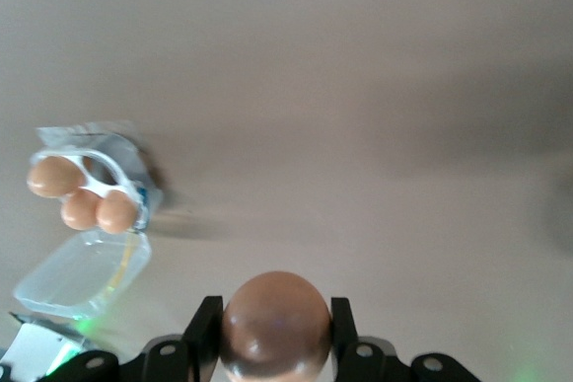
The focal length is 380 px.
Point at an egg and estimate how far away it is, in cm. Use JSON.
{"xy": [273, 335], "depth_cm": 11.9}
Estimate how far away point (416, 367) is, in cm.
10.7
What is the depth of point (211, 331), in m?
0.138
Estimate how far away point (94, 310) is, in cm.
35.8
